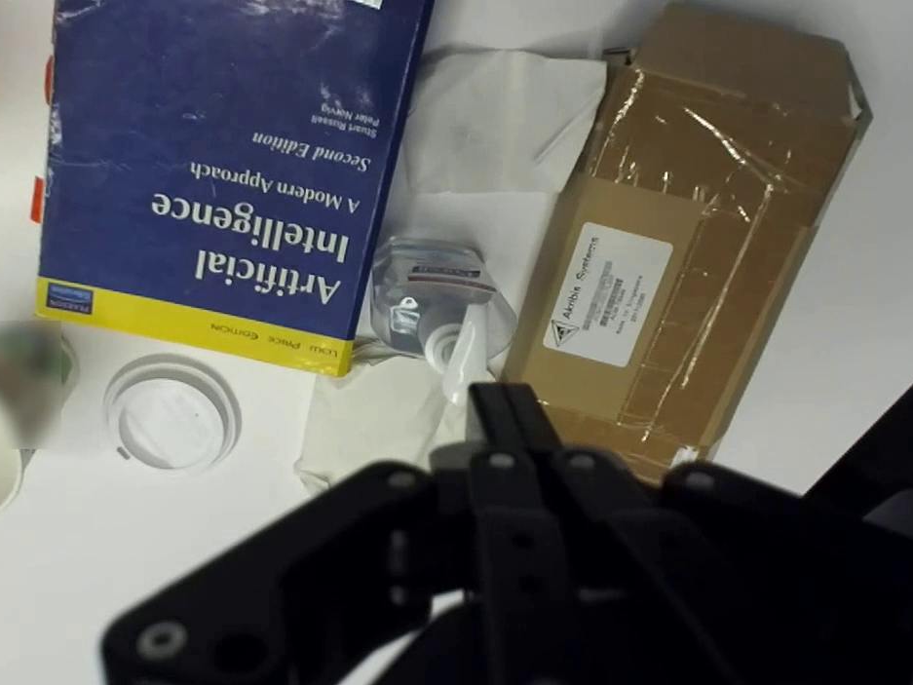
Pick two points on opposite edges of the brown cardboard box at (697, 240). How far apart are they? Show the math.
True size: about 13.5 cm
Edges: (571, 182), (790, 283)
Size in the image = sqrt((790 - 571)^2 + (283 - 182)^2) = 241 px
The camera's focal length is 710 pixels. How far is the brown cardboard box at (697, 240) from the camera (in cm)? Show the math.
Depth = focal length * true size / size in the image = 710 * 13.5 / 241 = 39.8 cm
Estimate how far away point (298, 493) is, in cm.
51.7
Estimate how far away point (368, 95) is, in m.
0.377
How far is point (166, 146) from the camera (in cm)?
38.1
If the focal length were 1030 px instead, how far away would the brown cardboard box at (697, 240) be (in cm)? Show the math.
Depth = focal length * true size / size in the image = 1030 * 13.5 / 241 = 57.7 cm
